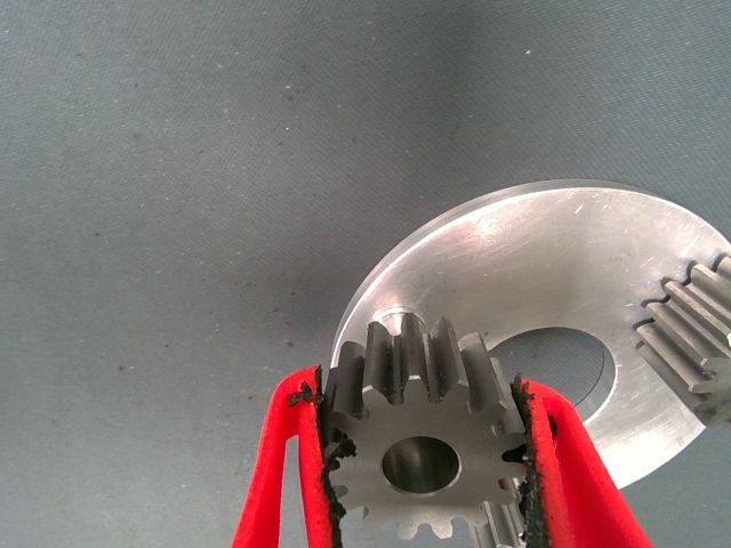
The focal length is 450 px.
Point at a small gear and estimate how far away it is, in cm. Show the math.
Pixel: (423, 402)
Edges: (331, 431), (520, 420)
Apparent size = sqrt((520 - 331)^2 + (431 - 420)^2) = 189 px
True size ≈ 3.5 cm
Distance from the camera = focal length * true size / apparent size = 450 * 3.5 / 189 = 8.3 cm
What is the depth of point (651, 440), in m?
0.163
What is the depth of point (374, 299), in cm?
12.9
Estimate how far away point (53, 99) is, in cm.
10.8
